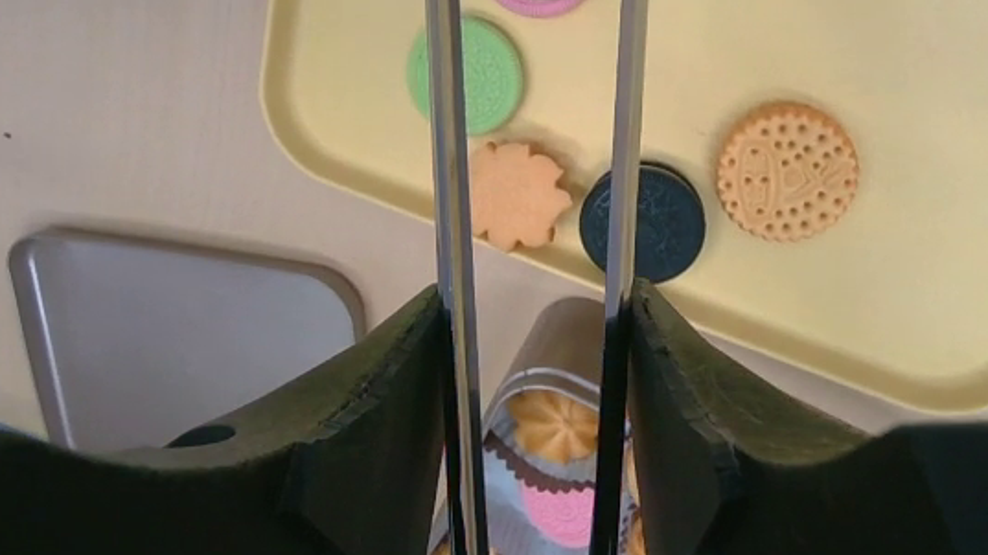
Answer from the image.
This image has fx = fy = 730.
[request] If this photo were rotated a quarter turn counterclockwise, would the pink cookie @ (530, 6) end up above or below the tan round cookie @ (788, 169)?
[reply] below
[request] To carry something from the tan round cookie @ (788, 169) over to the pink cookie @ (530, 6), which direction in the camera image does the arm travel, right or left?
[reply] left
[request] Plotting raw top-origin pixel (x, y) centers on a standard y-up chart, which point sits nearer the chart's top, the tan round cookie @ (788, 169) or the pink cookie @ (530, 6)?
[reply] the tan round cookie
